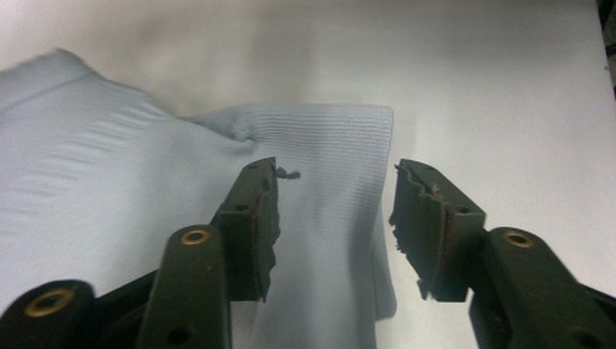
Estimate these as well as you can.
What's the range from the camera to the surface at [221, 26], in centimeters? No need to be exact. 19 centimeters.
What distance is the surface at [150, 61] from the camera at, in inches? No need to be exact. 8 inches.
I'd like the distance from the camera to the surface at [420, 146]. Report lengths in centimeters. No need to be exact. 16 centimeters.
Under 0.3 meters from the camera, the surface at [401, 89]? Yes.
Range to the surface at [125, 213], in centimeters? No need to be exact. 14 centimeters.
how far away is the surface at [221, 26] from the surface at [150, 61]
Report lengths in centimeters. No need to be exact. 5 centimeters.
